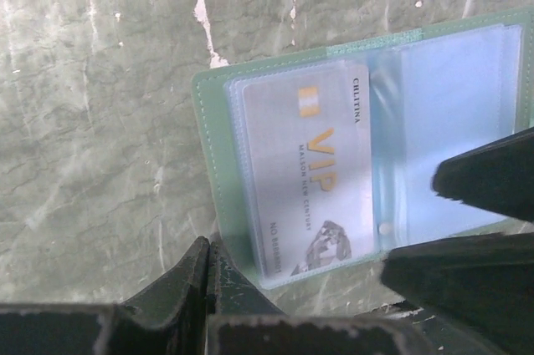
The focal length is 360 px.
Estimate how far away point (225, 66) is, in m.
0.144
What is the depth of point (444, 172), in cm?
13.2
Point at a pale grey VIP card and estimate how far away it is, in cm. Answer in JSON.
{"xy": [301, 106], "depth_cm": 14.3}
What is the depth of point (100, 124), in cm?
14.1
